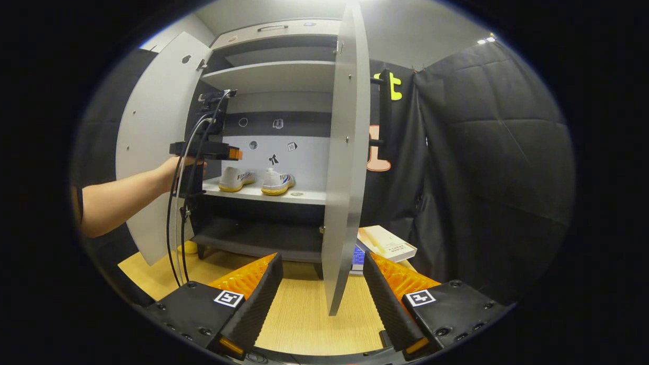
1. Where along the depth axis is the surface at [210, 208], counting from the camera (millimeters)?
563 mm
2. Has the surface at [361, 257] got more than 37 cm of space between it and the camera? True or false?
true
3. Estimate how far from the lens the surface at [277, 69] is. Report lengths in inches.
16.1 in
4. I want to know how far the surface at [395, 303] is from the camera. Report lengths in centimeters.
6.1 cm
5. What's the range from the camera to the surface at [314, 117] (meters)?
0.653 m
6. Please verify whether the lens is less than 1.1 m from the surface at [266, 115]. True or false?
true
